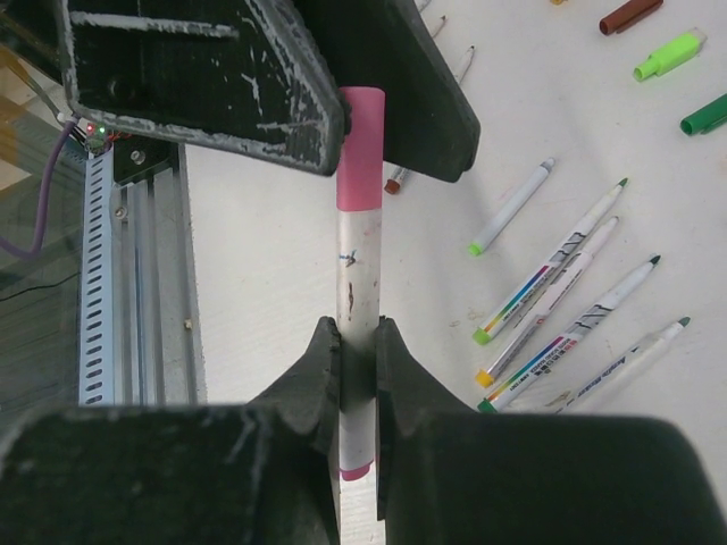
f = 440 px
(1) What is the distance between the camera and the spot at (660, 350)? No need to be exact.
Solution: 9 inches.
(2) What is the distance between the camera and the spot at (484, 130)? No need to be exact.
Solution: 12 inches.
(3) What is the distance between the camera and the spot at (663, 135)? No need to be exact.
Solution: 11 inches.
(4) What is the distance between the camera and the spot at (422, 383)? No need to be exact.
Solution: 4 inches.
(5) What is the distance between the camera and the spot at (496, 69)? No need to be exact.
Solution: 13 inches.
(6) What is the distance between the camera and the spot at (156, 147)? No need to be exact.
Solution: 16 inches.
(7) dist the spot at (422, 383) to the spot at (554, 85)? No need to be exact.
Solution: 11 inches.
